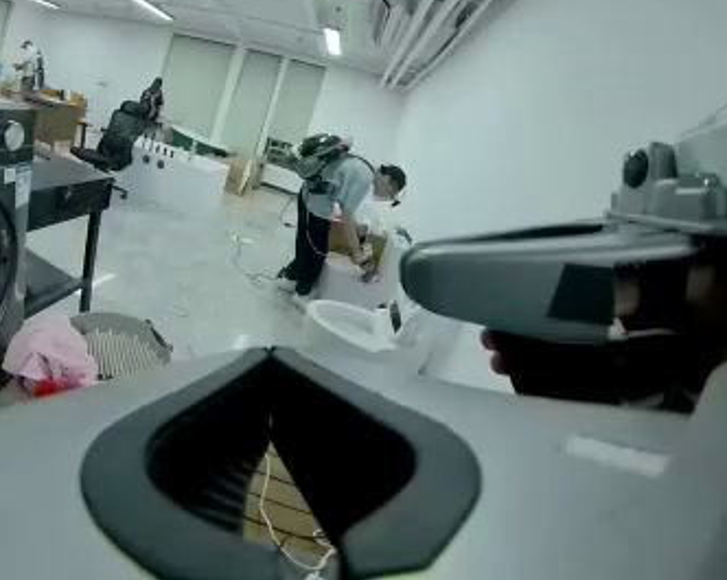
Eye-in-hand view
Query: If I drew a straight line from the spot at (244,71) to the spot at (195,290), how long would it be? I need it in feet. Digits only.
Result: 12.1
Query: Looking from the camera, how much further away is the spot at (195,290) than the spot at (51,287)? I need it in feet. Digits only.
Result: 3.8
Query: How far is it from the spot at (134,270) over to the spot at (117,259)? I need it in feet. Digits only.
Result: 0.6
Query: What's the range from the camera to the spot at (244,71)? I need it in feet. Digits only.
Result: 12.8
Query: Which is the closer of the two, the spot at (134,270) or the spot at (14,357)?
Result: spot at (14,357)
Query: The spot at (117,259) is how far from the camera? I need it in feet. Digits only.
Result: 6.5
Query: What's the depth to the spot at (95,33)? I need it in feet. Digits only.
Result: 9.6
